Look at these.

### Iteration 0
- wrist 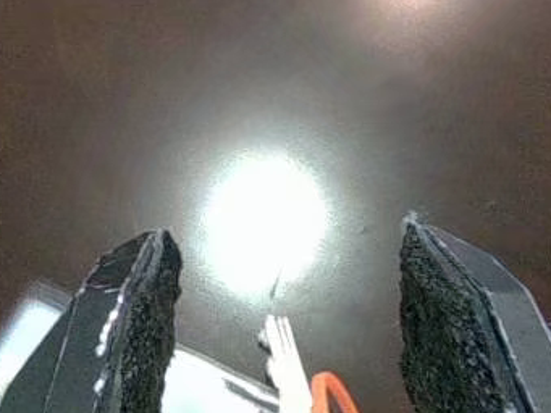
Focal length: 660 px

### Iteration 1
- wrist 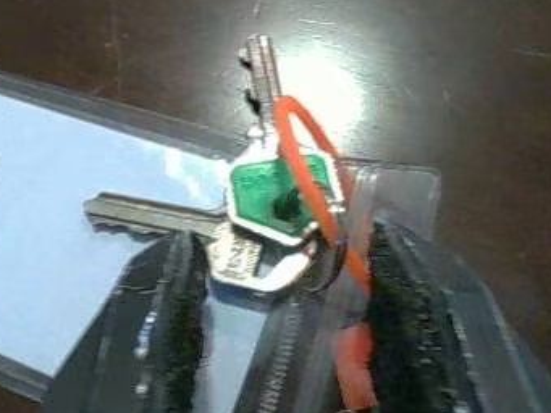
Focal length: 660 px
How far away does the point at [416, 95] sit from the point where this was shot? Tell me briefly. That's 140 mm.
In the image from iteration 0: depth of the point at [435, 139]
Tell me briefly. Maybe 194 mm.
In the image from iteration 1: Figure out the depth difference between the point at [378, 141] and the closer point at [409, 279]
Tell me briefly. The point at [378, 141] is farther by 44 mm.
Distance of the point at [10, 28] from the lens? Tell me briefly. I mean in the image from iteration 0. The camera is 197 mm from the point at [10, 28].
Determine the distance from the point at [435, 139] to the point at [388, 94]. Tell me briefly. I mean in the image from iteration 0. Around 20 mm.
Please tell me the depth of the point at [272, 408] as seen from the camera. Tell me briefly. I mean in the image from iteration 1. 119 mm, roughly.
